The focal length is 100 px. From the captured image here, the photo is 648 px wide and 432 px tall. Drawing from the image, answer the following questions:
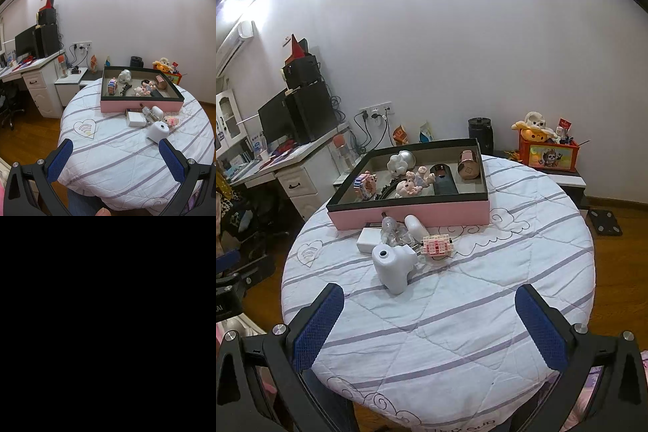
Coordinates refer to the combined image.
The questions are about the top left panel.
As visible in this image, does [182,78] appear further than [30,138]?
Yes

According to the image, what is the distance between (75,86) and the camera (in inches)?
41.12

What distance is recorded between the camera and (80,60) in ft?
3.964

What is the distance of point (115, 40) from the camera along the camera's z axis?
40.07 inches

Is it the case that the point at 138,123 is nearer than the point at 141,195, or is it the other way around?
the point at 141,195

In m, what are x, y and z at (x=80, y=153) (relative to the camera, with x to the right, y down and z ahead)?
(-0.067, 0.107, 0.223)

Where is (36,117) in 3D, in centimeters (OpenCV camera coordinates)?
(-105.2, 13.3, 125.0)

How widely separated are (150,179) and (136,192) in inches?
1.63

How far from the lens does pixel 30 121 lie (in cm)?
119.5

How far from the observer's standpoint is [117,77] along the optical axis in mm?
473

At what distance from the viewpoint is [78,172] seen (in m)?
0.194

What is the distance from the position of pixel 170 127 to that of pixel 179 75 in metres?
1.020

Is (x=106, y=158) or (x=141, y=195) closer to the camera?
(x=141, y=195)

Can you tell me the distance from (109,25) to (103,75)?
948 mm

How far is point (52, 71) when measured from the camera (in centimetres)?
95.2

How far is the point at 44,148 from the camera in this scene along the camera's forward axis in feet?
3.077

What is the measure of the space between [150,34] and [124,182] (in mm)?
1313
